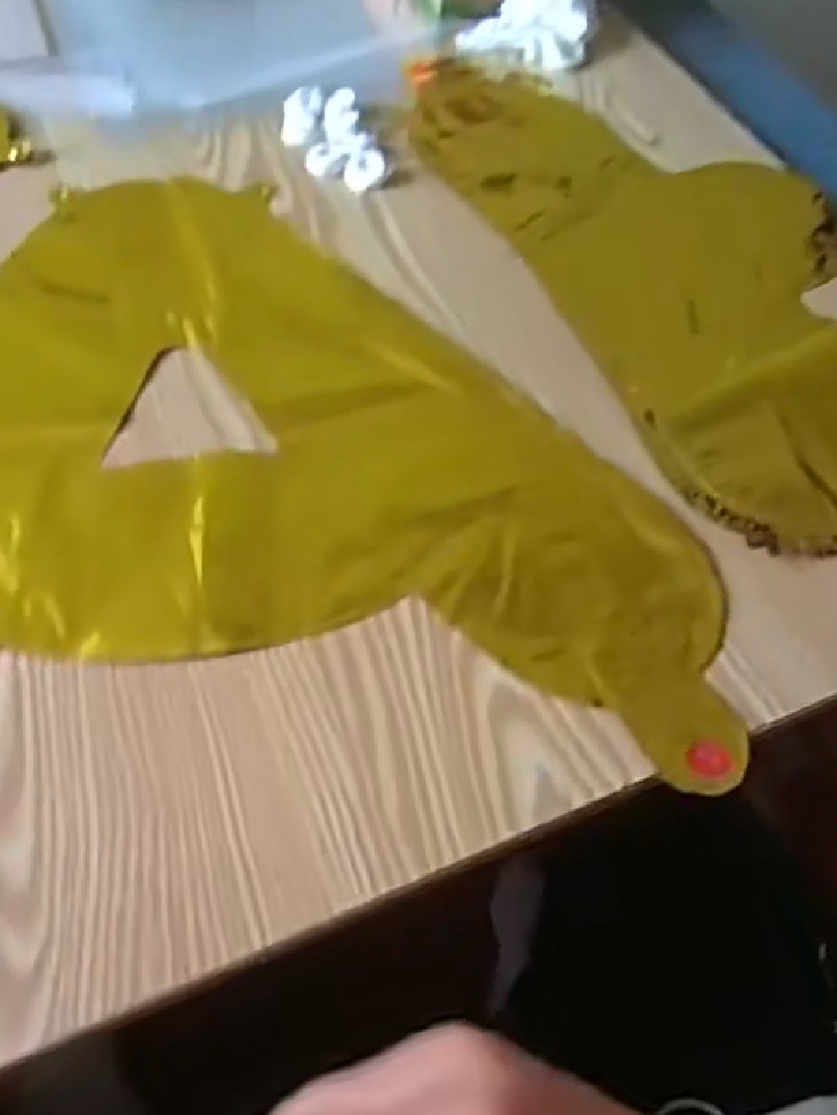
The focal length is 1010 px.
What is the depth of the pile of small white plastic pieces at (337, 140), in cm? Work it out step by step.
Edges: (300, 88), (366, 193)
True size ≈ 7.1 cm
Size in the image = √((366 − 300)² + (193 − 88)²) = 124 px
Distance = focal length × true size / size in the image = 1010 × 7.1 / 124 = 57.8 cm
